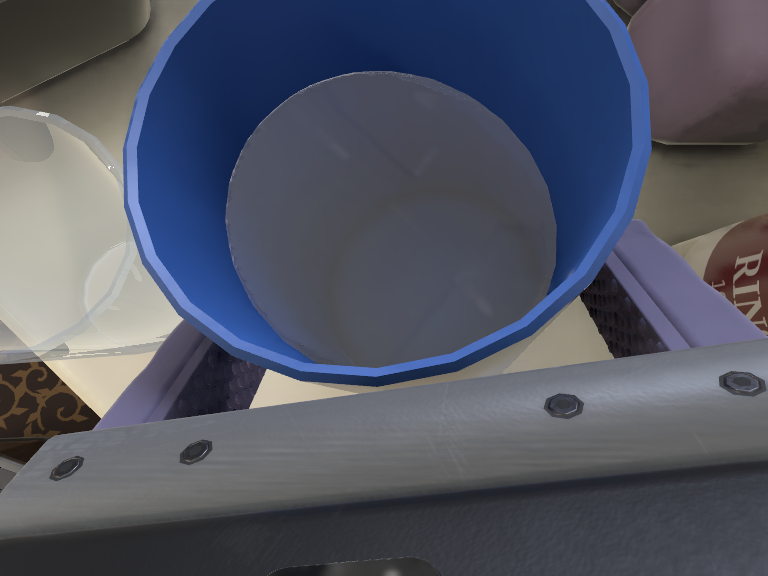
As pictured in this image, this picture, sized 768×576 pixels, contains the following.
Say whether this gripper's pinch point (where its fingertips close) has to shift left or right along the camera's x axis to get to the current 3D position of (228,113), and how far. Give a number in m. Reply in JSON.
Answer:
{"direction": "left", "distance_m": 0.051}

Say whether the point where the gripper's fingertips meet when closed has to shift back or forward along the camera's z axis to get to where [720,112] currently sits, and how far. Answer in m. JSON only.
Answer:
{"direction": "forward", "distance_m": 0.077}

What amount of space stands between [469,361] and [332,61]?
3.94 inches

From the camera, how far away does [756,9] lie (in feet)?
0.75

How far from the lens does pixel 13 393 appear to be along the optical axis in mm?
1075

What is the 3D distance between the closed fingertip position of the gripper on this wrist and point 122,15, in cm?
19.6

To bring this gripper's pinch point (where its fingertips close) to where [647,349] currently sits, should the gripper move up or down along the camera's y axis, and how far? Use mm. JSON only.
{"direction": "down", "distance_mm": 25}

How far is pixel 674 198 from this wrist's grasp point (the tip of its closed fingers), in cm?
21.0

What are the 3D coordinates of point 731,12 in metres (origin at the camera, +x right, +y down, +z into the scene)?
(0.154, -0.122, 0.235)

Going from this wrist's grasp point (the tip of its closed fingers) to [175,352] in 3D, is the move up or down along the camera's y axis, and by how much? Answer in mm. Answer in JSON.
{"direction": "down", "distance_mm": 29}

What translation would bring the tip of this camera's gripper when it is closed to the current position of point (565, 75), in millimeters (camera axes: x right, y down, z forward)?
(29, -33, -67)

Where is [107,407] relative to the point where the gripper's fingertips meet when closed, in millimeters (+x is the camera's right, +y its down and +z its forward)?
(-145, 72, 71)

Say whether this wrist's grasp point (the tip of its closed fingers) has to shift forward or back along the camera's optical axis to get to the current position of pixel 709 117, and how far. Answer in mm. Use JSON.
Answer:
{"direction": "forward", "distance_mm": 83}

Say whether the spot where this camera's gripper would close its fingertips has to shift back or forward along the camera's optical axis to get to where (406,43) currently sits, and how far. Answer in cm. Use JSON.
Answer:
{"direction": "back", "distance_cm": 4.2}

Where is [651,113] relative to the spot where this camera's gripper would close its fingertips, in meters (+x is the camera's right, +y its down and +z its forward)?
(0.134, -0.081, 0.103)

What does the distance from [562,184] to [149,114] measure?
3.98 inches

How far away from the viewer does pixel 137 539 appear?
0.06 m

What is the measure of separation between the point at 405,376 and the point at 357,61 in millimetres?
101

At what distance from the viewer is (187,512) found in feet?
0.21

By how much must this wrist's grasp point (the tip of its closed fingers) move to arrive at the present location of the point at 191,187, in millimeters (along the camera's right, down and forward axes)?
(-57, -10, -60)
